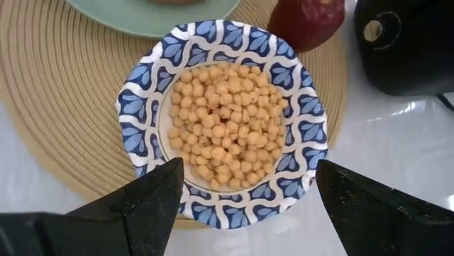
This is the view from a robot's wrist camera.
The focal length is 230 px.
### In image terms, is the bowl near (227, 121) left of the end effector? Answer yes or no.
Yes.

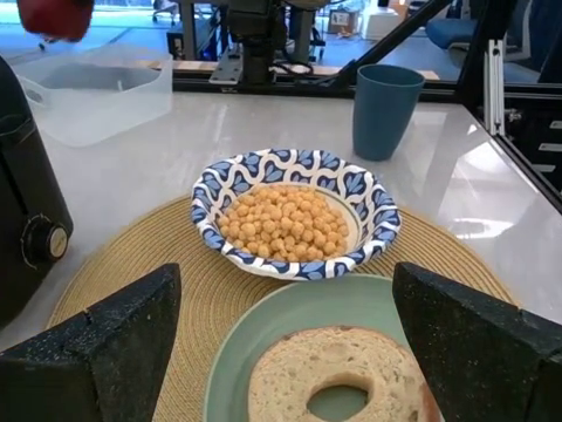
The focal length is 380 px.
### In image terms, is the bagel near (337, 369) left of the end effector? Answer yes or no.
No.

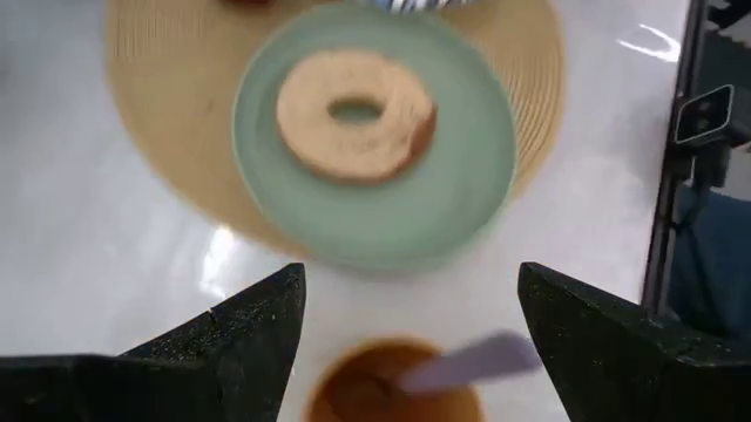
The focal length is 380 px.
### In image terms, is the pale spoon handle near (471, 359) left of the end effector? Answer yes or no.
No.

